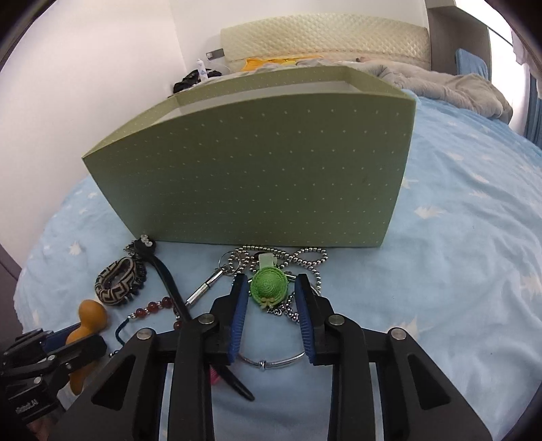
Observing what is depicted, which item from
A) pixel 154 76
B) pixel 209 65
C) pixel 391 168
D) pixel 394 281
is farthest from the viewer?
pixel 209 65

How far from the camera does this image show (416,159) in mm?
207

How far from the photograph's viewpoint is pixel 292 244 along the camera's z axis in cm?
15.2

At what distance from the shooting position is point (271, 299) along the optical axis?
0.395ft

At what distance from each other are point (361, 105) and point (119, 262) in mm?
210

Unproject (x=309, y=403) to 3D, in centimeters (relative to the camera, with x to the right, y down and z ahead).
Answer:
(2.1, 8.9, 7.5)

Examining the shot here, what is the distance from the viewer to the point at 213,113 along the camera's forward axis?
8.6 centimetres

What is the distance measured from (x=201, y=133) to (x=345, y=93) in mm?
71

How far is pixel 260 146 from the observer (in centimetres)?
9.7

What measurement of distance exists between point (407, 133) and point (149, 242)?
0.686ft

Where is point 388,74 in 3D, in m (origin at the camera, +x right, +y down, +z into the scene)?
(0.358, -0.455, 0.422)

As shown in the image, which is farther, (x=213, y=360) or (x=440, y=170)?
(x=440, y=170)

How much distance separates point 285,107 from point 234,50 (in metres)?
1.823

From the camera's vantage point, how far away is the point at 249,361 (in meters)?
0.099

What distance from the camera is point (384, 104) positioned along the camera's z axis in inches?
2.71

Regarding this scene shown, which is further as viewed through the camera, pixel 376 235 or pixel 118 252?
pixel 118 252

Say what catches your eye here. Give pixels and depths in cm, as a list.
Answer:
- open green dotted cardboard box (251,170): 10.8 cm
- small green woven hat-shaped clip (269,287): 12.2 cm

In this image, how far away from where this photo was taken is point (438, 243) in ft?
0.417
